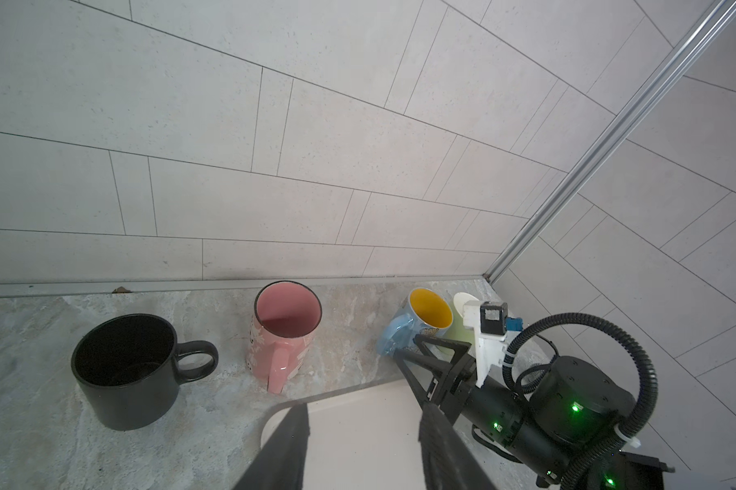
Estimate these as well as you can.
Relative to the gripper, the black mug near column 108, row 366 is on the left.
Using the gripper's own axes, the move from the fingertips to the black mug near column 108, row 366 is 28.7 centimeters to the left, 15.1 centimeters down and 15.9 centimeters forward.
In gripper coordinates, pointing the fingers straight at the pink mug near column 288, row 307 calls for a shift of 11.1 centimeters to the left and 15.1 centimeters down.
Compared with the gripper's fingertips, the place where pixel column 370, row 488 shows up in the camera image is lower.
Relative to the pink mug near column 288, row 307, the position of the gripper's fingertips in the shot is lower.
